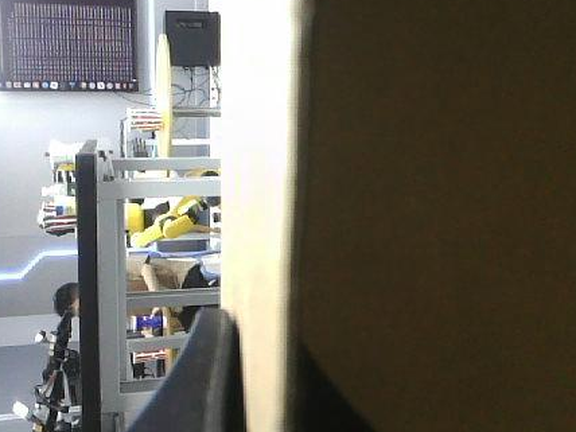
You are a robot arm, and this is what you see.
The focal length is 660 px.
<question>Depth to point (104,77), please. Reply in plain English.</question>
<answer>Estimated at 5.77 m.</answer>
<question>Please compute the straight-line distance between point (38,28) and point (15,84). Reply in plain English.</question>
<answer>Estimated: 0.52 m.</answer>
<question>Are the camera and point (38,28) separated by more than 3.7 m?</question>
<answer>Yes</answer>
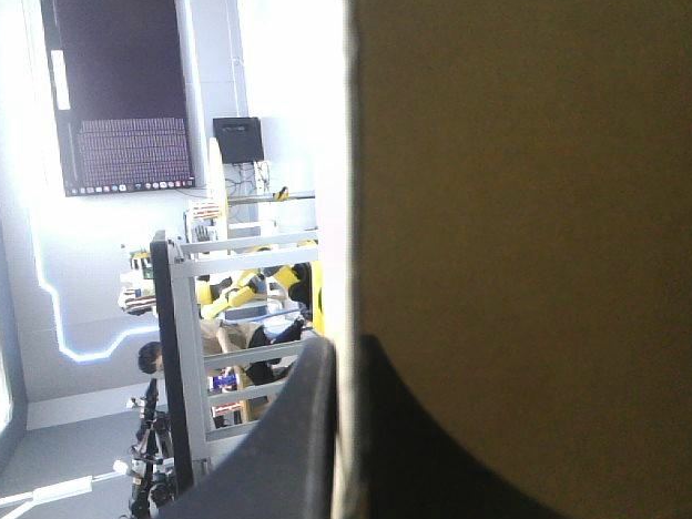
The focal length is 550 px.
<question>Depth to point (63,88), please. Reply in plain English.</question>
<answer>Estimated at 5.36 m.</answer>
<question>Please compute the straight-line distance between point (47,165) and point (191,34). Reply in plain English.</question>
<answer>Estimated: 1.98 m.</answer>
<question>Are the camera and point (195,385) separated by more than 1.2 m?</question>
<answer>Yes</answer>
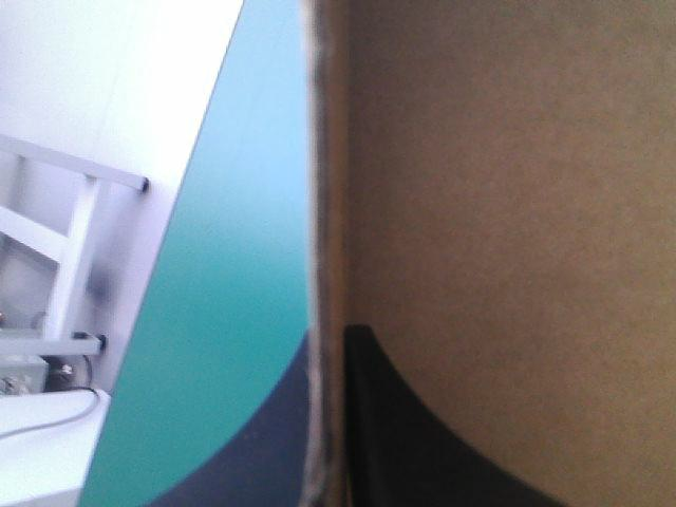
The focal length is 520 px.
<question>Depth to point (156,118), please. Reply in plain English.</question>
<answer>Estimated at 1.42 m.</answer>
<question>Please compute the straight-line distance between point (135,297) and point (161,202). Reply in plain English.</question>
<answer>Estimated: 0.25 m.</answer>
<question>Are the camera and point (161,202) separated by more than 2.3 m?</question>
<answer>No</answer>
